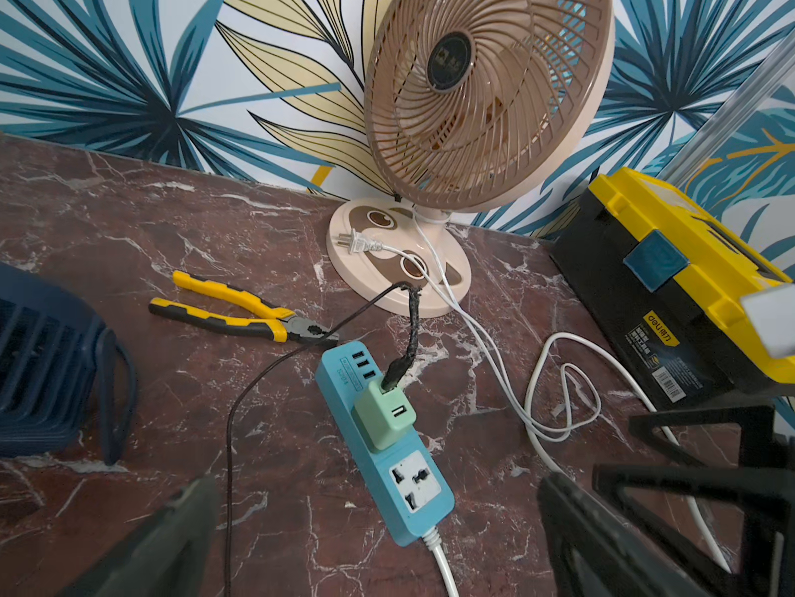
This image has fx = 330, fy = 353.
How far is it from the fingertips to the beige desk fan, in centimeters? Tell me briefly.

30.7 cm in a straight line.

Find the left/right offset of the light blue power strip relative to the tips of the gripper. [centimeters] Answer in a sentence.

I'd say 2.1 cm right.

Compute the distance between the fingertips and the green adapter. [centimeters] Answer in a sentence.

Distance is 15.1 cm.

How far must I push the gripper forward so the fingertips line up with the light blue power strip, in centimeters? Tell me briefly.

8.5 cm.

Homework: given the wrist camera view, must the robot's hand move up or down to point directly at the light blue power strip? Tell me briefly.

Down.

